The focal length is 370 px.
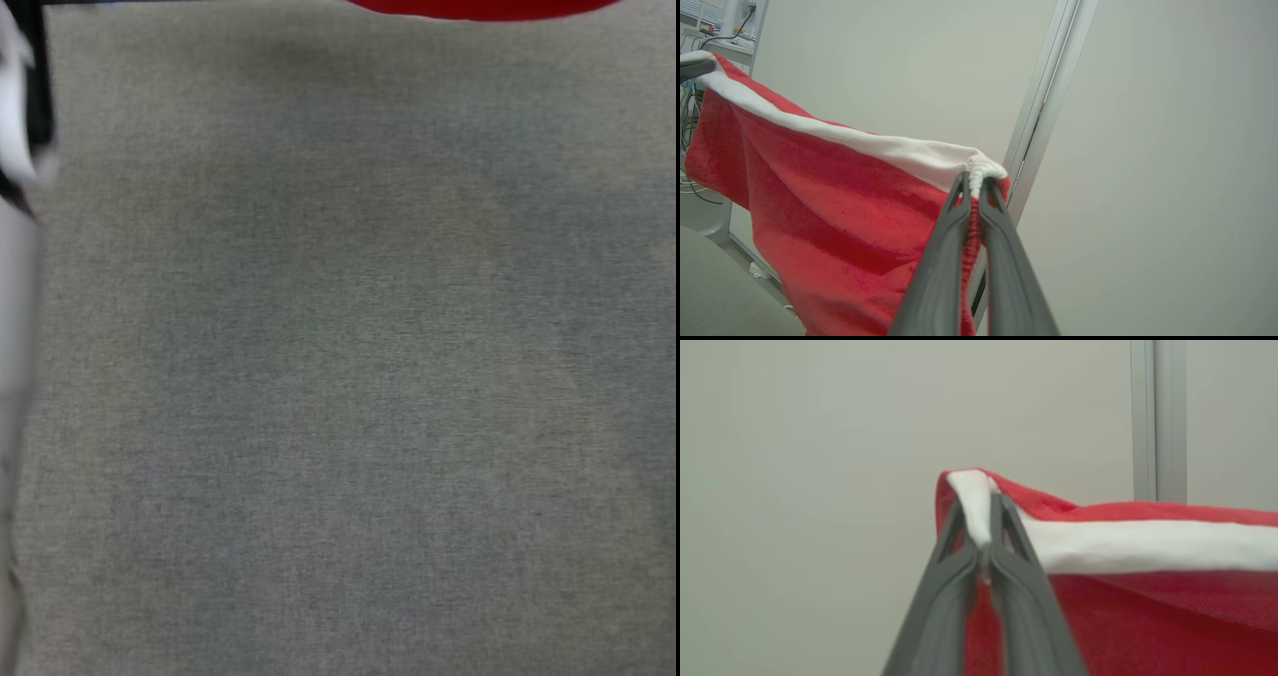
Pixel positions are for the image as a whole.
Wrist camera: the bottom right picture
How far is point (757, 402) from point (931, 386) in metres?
0.214

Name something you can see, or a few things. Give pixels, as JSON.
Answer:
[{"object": "garment", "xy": [1226, 658]}]

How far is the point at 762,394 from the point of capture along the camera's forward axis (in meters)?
0.451

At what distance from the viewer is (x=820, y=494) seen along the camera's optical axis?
46.1cm

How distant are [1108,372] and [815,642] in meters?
0.497

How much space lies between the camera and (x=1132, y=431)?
1.482ft

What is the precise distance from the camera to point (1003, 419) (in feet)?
1.481

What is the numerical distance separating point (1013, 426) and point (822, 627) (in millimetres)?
343

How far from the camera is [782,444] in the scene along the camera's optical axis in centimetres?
45.6

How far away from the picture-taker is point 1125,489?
1.499 feet

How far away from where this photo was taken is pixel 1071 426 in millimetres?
452

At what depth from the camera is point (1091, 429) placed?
452 mm

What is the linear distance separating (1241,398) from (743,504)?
64.1 cm

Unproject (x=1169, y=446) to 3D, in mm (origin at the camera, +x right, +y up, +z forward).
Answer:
(242, 78, 457)

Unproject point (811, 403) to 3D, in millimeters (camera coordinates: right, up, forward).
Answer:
(-204, 129, 451)
